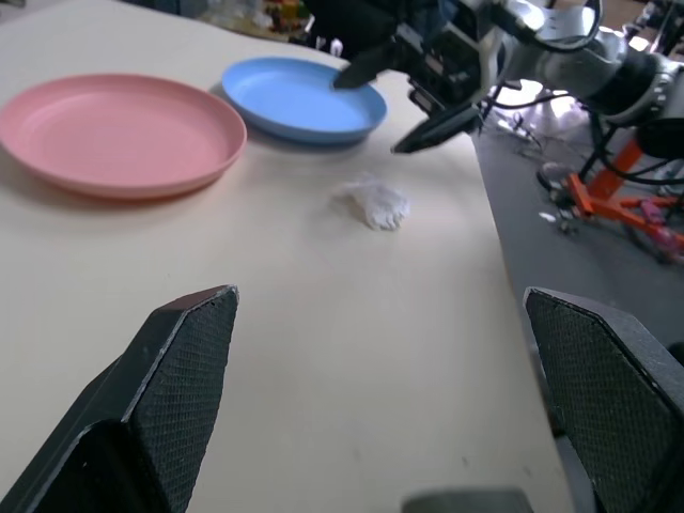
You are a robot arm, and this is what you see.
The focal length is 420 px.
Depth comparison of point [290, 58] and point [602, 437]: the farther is point [290, 58].
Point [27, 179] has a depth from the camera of 31 centimetres.
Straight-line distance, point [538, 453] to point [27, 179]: 39 centimetres.
